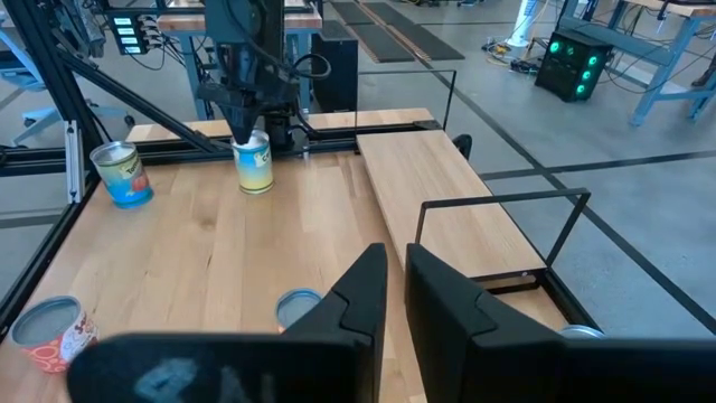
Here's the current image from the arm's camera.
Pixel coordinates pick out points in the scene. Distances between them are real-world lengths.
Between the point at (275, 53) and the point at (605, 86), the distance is 13 ft.
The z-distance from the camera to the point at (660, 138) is 9 ft.
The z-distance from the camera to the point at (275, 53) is 2 ft.
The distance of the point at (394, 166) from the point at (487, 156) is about 7 ft.
